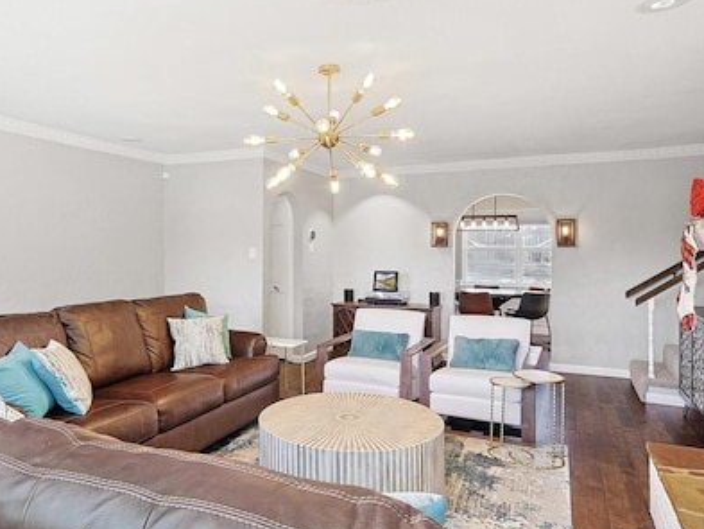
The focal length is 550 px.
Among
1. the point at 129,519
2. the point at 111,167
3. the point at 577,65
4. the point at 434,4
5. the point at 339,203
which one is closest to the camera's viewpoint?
the point at 129,519

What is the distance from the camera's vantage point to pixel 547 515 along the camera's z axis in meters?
3.09

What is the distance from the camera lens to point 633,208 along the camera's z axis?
644 centimetres

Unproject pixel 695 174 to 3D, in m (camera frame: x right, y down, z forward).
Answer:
(3.57, -0.96, 6.29)

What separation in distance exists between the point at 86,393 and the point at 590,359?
555cm

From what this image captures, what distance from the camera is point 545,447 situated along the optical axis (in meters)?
4.05

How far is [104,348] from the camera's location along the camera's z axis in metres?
3.51

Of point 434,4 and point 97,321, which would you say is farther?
point 97,321

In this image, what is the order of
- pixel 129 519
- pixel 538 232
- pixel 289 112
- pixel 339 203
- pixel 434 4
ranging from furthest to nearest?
pixel 538 232 → pixel 339 203 → pixel 289 112 → pixel 434 4 → pixel 129 519

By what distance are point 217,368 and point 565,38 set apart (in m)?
3.04

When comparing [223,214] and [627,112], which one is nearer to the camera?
[627,112]

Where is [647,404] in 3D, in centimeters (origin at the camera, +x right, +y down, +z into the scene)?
(259, 124, 535)

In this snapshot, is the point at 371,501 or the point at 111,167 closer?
the point at 371,501

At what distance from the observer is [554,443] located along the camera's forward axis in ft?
13.7

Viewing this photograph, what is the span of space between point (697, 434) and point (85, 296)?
5.22 meters

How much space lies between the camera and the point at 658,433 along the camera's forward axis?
14.9 feet

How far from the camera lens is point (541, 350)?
4417 millimetres

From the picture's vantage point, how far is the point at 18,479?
3.33 feet

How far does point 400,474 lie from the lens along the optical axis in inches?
102

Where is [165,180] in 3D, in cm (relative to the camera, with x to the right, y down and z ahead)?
(-220, -99, 618)

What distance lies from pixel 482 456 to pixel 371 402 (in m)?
1.04

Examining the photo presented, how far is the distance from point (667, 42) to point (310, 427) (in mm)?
2738

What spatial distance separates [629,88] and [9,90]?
4.22 meters
